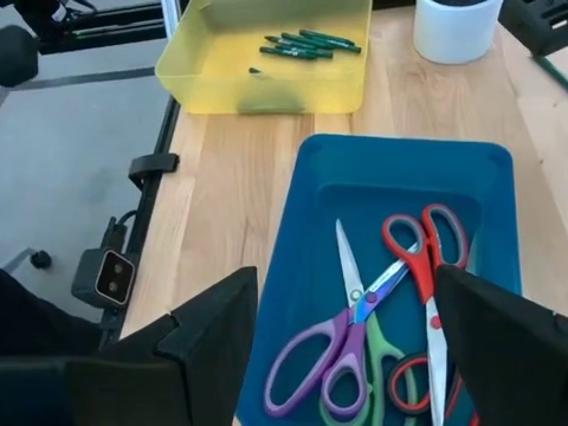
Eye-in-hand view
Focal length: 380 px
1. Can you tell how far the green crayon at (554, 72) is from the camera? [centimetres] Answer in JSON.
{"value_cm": 42.2}
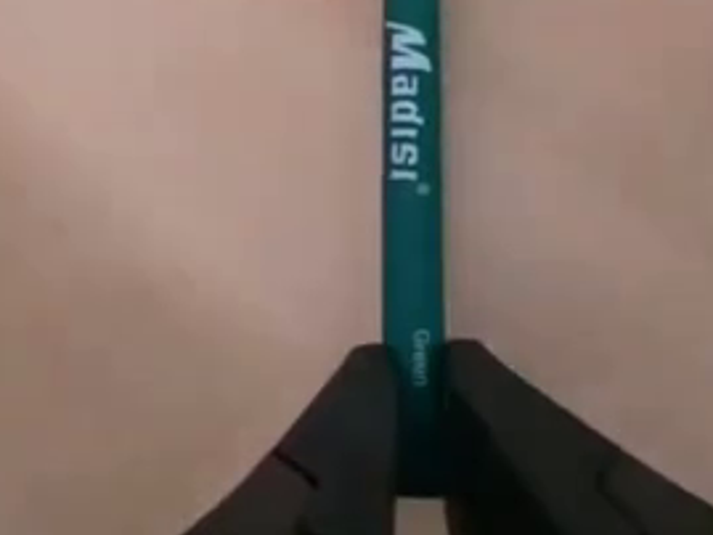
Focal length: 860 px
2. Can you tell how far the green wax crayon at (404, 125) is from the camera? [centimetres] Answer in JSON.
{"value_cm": 11.2}
